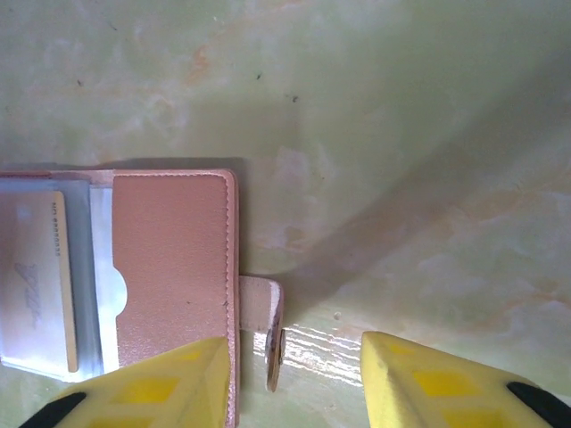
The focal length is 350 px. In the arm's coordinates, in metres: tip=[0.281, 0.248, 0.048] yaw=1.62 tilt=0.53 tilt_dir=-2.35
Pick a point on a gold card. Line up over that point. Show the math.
Gold card: pixel (37, 303)
Spot straight below the gripper: (330, 309)
Error right in the image: about -0.148 m
Error up in the image: about -0.009 m
Image right, in the arm's axes = (cos(yaw), sin(yaw)) = (cos(1.62), sin(1.62)) = (-0.049, 0.999)
Image up, in the arm's axes = (-sin(yaw), cos(yaw)) = (-0.999, -0.049)
Move = error right * image right + error up * image up = -0.148 * (-0.049, 0.999) + (-0.009) * (-0.999, -0.049) = (0.016, -0.147) m
Target = tip + move = (0.281, 0.248) + (0.016, -0.147) = (0.297, 0.101) m
Length of the move = sqrt(0.016^2 + (-0.147)^2) = 0.148 m
Lined up before moving (within 0.02 m)? 0.148 >= 0.02, so no
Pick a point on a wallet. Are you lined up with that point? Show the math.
Wallet: pixel (119, 259)
Spot straight below the gripper: (330, 309)
Error right in the image: about -0.091 m
Error up in the image: about 0.017 m
Image right, in the arm's axes = (cos(yaw), sin(yaw)) = (cos(1.62), sin(1.62)) = (-0.049, 0.999)
Image up, in the arm's axes = (-sin(yaw), cos(yaw)) = (-0.999, -0.049)
Move = error right * image right + error up * image up = -0.091 * (-0.049, 0.999) + 0.017 * (-0.999, -0.049) = (-0.013, -0.092) m
Target = tip + move = (0.281, 0.248) + (-0.013, -0.092) = (0.268, 0.156) m
Length of the move = sqrt((-0.013)^2 + (-0.092)^2) = 0.093 m
Lined up (within 0.02 m)? 0.093 >= 0.02, so no
